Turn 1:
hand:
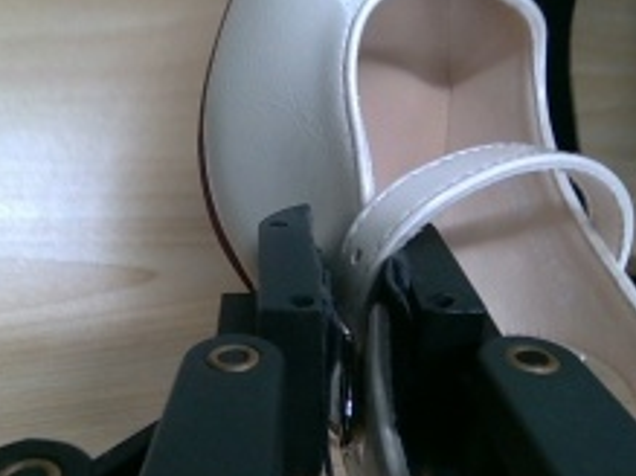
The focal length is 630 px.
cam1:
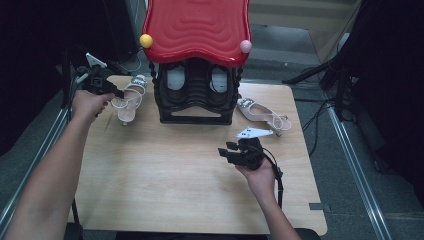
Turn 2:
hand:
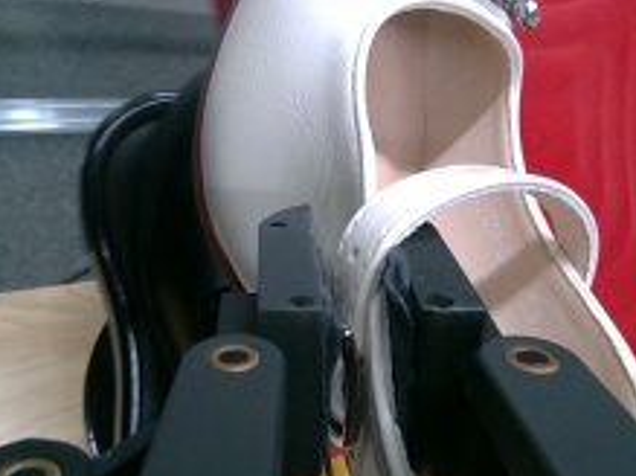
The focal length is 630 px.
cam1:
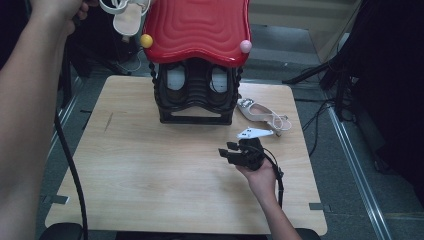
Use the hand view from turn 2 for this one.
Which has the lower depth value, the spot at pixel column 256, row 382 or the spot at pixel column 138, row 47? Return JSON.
{"value": "spot at pixel column 256, row 382"}

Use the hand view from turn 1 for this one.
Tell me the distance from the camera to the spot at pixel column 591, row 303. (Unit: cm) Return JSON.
{"value_cm": 16.6}

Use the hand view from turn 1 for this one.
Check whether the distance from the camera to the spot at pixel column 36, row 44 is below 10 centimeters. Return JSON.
{"value": false}

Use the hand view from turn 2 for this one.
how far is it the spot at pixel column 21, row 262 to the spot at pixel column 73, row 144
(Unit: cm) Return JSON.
{"value_cm": 30.6}

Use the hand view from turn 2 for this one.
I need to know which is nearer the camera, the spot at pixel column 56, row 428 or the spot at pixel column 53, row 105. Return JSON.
{"value": "spot at pixel column 56, row 428"}

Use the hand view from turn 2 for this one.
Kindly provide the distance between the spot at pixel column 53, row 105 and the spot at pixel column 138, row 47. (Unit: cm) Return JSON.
{"value_cm": 29.5}

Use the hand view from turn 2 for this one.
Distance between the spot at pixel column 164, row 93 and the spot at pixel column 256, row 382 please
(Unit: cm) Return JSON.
{"value_cm": 33.1}

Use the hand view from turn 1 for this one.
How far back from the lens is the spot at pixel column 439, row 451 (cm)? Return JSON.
{"value_cm": 8.5}

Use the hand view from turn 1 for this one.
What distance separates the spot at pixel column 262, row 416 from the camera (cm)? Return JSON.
{"value_cm": 6.4}

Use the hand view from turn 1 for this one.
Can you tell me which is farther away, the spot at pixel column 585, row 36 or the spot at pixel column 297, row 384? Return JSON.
{"value": "spot at pixel column 585, row 36"}

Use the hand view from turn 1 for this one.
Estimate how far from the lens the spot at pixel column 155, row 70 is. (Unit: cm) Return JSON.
{"value_cm": 19.9}

